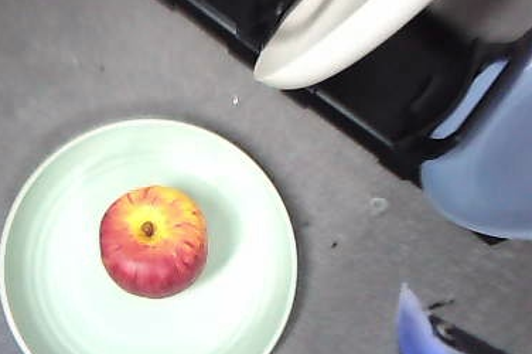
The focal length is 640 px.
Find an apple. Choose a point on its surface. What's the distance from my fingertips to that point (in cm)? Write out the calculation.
Where the fingertips would meet: at (183, 319), depth: about 13.4 cm
Apple: at (152, 227), depth: about 38.6 cm
Forward = object depth - fingertip depth = 38.6 - 13.4 = 25.2 cm
Right of the fingertips: about -1.9 cm
Down from the fingertips: about -0.7 cm
Straight-line distance = sqrt(forward^2 + right^2 + down^2) = sqrt(25.2^2 + (-1.9)^2 + (-0.7)^2) = 25.3 cm
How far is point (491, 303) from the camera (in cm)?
44.7
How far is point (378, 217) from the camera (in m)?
0.461
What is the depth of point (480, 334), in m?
0.441
